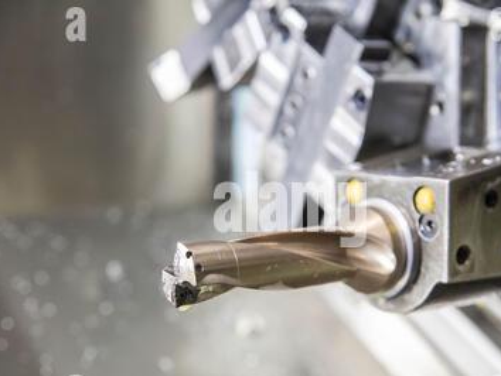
The real width of the blurred metal tool at [293, 259] is roughly 0.025 meters.
The picture puts the blurred metal tool at [293, 259] at a depth of 0.541 meters.
